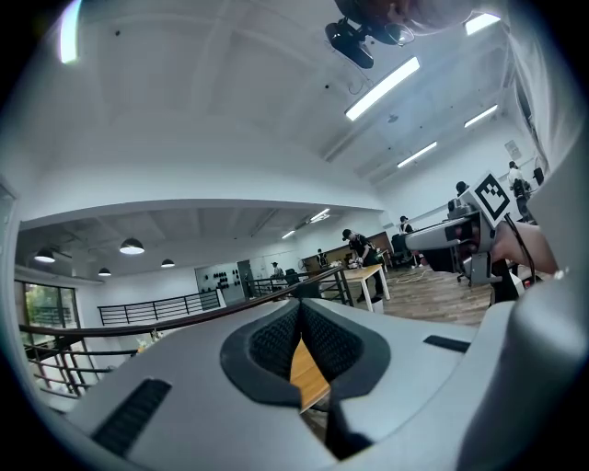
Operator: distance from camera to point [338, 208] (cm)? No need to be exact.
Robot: 306
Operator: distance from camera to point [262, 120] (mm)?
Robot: 2104
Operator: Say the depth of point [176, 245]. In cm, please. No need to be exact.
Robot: 507
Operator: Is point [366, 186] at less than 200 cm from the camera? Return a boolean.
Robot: false
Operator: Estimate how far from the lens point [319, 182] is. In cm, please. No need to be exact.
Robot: 279
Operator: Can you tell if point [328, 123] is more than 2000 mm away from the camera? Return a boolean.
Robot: true
